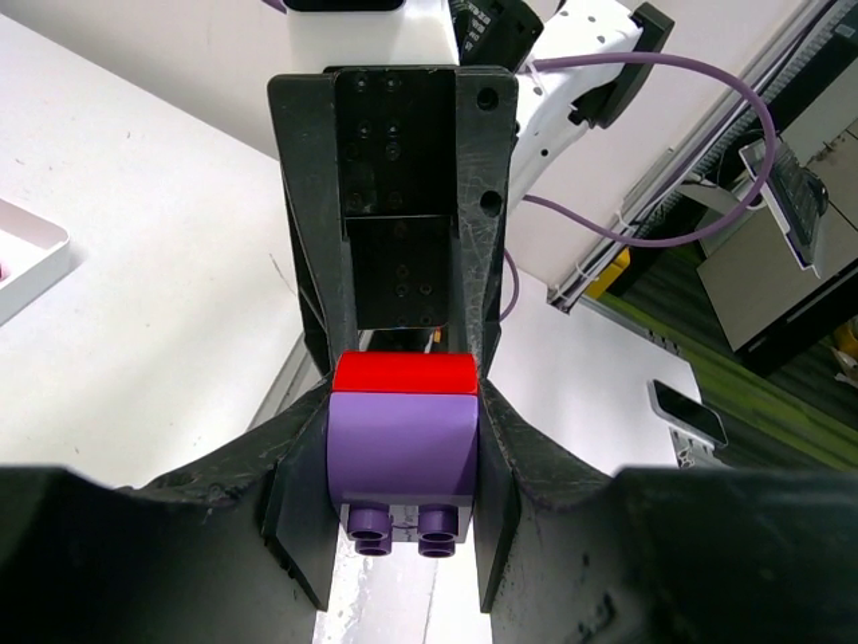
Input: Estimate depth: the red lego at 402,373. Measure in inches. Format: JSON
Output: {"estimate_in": 4.7}
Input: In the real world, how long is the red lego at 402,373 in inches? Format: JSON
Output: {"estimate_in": 1.3}
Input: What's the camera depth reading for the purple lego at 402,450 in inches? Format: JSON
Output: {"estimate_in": 4.4}
